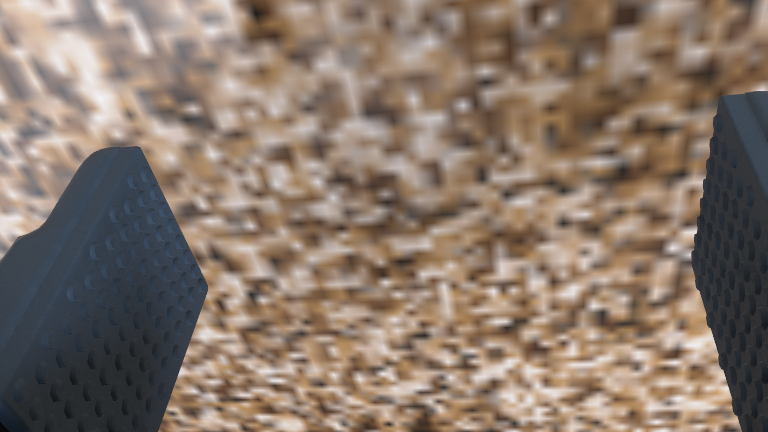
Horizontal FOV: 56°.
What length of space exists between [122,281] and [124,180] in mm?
17

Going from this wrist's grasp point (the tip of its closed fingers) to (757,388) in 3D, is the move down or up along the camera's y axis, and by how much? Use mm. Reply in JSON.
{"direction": "down", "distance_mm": 25}

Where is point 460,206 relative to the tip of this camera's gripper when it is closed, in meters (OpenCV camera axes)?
(0.012, -0.001, 0.053)

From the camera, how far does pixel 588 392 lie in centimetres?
23.3

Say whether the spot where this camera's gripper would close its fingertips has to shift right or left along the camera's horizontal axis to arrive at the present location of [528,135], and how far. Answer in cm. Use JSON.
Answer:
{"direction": "right", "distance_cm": 2.6}

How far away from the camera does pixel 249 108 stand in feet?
0.556

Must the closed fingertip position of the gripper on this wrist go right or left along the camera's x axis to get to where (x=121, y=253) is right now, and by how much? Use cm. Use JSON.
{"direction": "left", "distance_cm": 5.0}

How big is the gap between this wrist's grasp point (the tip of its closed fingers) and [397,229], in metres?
0.061

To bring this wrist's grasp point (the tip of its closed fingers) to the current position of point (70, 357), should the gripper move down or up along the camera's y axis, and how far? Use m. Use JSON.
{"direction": "down", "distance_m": 0.022}

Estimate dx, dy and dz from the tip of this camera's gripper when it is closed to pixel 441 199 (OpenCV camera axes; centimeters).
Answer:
(0.7, -0.2, 5.2)

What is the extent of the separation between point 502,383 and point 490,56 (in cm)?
12.0

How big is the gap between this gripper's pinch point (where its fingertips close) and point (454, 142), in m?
0.044

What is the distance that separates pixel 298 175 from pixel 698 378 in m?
0.139

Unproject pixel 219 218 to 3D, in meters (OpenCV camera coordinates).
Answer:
(-0.044, 0.001, 0.195)

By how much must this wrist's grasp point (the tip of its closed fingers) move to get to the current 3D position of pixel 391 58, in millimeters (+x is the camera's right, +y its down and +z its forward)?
(-6, -32, 26)

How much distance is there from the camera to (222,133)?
175mm

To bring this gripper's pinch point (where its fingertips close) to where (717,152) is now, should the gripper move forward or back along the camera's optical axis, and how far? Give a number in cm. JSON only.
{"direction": "back", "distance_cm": 1.9}

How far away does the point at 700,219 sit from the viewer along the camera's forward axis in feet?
0.405

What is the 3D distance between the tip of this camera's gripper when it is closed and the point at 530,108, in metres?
0.046

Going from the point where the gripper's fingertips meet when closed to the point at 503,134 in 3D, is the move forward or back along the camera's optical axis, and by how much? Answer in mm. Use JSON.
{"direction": "forward", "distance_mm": 37}
